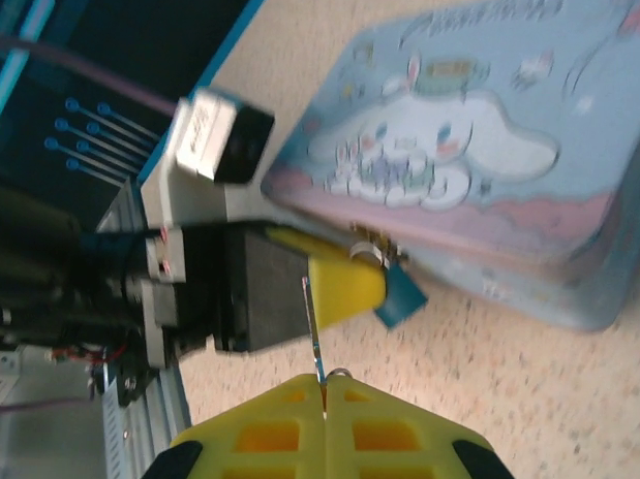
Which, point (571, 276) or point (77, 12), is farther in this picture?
point (77, 12)

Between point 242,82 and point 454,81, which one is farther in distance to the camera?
point 242,82

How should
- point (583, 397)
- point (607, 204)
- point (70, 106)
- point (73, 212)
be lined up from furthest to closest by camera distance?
point (73, 212), point (70, 106), point (583, 397), point (607, 204)

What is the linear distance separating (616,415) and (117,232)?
10.33 inches

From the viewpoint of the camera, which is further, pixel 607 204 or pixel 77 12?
pixel 77 12

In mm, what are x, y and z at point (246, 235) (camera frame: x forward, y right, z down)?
(187, -34, -2)

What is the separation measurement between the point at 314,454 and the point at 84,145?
73.0cm

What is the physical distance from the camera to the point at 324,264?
17.8cm

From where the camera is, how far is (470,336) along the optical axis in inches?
8.68

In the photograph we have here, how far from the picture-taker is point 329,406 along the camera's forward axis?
74 mm

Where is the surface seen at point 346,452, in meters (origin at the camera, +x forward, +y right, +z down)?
(0.060, 0.004, 0.032)

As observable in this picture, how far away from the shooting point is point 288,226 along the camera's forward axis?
229 millimetres

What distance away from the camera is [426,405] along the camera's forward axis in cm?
22.4

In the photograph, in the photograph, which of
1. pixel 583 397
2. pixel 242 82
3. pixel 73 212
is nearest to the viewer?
pixel 583 397

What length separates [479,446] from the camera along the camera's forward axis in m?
0.061

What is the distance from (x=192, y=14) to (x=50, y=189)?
0.368 metres

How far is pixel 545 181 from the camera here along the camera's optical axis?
0.137 m

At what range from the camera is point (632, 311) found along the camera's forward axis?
0.578ft

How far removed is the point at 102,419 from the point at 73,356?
0.280 feet

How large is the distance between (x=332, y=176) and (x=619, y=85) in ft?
0.395

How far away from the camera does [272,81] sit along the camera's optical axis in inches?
18.56

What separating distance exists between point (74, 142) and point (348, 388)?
71.4 cm

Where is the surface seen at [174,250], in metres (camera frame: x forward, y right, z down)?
(0.173, -0.062, 0.005)
